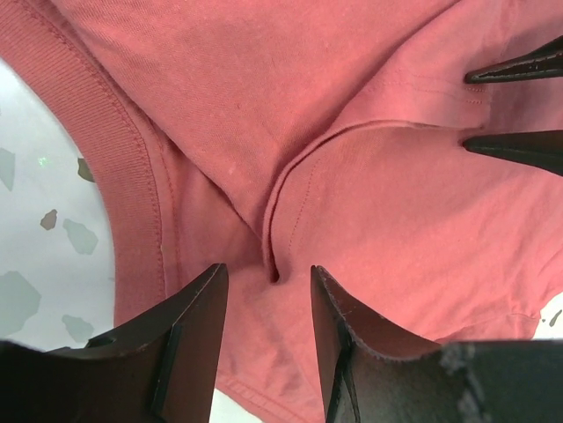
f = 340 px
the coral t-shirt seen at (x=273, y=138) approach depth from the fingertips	4.7 cm
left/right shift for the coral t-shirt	0.2 cm right
